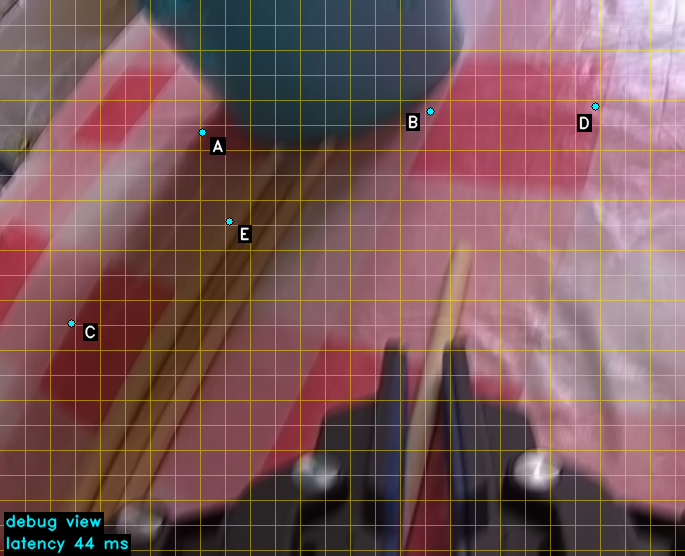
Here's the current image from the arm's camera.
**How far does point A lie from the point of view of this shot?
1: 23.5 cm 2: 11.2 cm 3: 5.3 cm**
1

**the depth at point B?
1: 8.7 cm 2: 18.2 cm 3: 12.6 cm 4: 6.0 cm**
2

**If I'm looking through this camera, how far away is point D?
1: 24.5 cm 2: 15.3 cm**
2

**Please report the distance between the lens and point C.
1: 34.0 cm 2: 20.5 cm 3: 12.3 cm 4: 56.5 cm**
2

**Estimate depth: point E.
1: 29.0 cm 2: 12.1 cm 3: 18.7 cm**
3

